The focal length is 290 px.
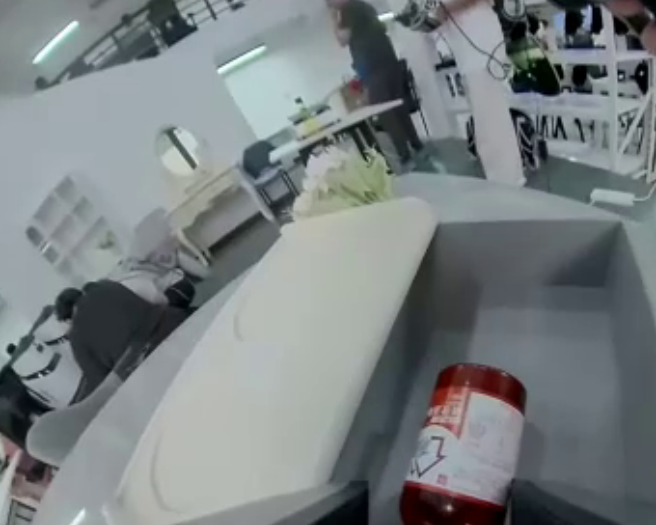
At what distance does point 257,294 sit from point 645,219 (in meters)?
1.652

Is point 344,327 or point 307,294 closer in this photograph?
point 344,327

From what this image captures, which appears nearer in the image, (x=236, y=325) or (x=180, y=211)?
(x=236, y=325)

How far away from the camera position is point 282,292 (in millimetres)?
187

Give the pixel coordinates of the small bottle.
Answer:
(460, 446)

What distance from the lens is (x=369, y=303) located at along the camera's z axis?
0.458 ft

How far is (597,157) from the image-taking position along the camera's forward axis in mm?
1523

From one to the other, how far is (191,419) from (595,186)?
6.755ft

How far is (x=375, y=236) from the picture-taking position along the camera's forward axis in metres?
0.182

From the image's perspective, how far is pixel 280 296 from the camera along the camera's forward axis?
185 millimetres

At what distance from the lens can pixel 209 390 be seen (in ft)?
0.511

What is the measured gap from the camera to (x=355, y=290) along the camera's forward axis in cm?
15.2

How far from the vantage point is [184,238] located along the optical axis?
363.3cm

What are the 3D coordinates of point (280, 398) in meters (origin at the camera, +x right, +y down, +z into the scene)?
(-0.024, 0.058, 0.124)

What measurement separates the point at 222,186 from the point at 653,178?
13.299 ft

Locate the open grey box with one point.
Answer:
[645,367]

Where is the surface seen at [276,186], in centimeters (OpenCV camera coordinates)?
(-64.5, -94.2, 387.6)

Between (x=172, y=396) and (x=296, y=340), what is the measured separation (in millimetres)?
97

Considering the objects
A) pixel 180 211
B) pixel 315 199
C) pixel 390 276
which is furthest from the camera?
pixel 180 211
